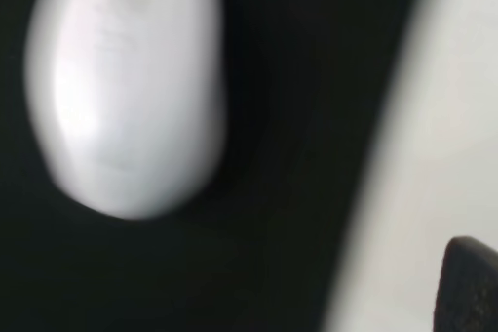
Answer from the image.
How far should the end effector advance along its axis to be level with the mouse near column 126, row 75?
10.7 cm

Should the TCP slide left or right to align with the mouse near column 126, row 75?
Left

